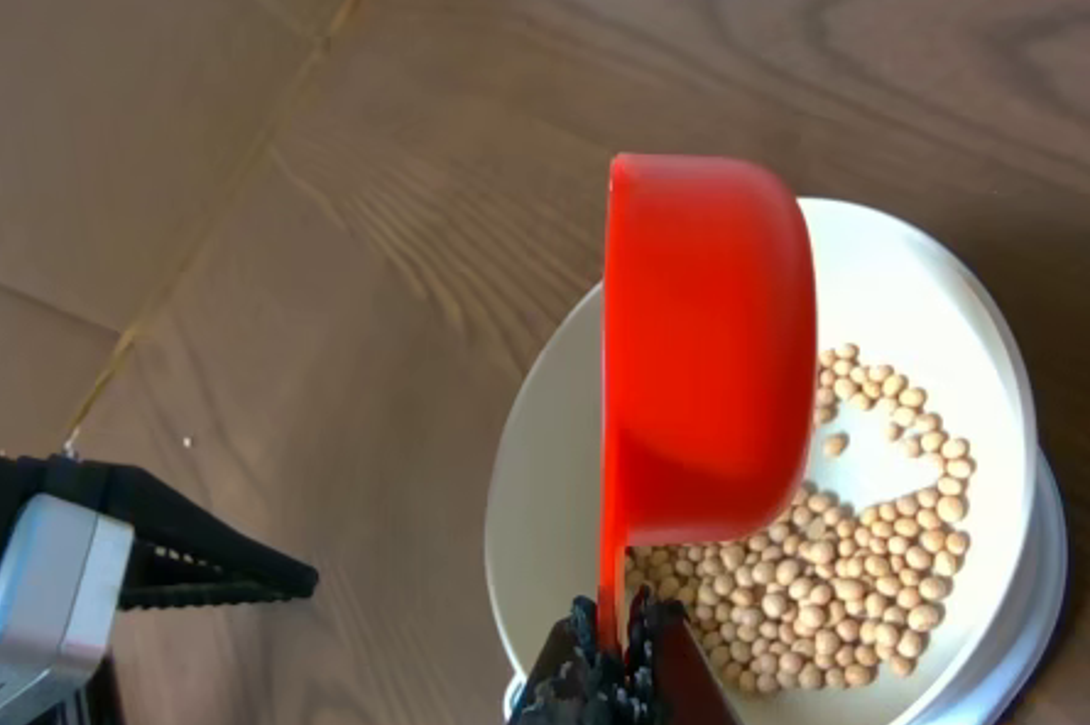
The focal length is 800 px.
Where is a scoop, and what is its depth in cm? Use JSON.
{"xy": [711, 292], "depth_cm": 9.6}
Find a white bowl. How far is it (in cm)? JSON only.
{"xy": [907, 304], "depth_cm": 23.0}
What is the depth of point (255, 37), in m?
0.808
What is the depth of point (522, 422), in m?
0.276
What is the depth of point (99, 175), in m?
0.788
